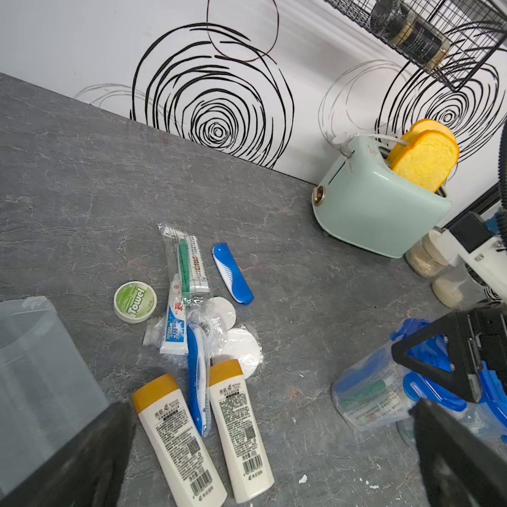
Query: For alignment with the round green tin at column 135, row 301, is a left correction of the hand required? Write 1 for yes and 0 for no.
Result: 1
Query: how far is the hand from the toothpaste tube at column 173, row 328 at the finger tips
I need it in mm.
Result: 267 mm.
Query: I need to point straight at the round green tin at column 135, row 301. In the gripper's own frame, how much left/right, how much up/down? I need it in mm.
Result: Left 155 mm, down 128 mm.
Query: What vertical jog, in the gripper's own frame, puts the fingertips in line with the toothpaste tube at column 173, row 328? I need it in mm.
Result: Down 145 mm.
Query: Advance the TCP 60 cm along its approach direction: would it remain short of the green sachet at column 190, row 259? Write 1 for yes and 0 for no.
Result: 0
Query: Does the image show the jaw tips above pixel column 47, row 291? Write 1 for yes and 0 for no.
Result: 0.
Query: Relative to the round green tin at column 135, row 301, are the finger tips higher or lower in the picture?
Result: Lower.
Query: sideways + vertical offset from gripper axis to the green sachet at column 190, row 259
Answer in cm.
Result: Left 10.4 cm, down 11.1 cm.
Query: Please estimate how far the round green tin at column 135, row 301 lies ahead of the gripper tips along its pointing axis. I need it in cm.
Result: 21.9 cm.
